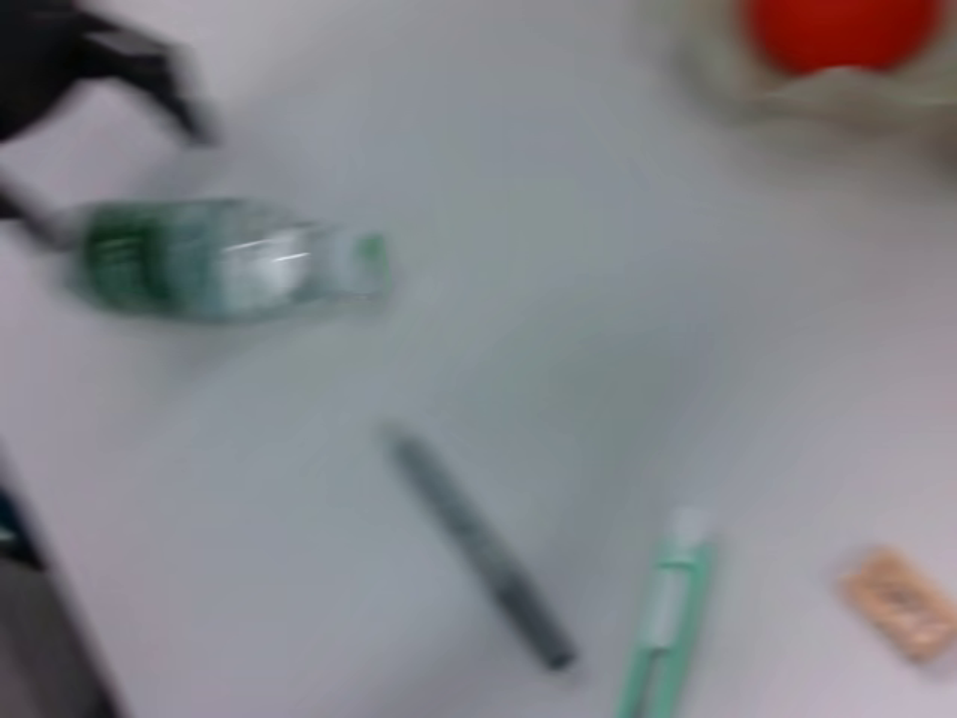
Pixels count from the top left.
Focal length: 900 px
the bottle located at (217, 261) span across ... 5.7 cm
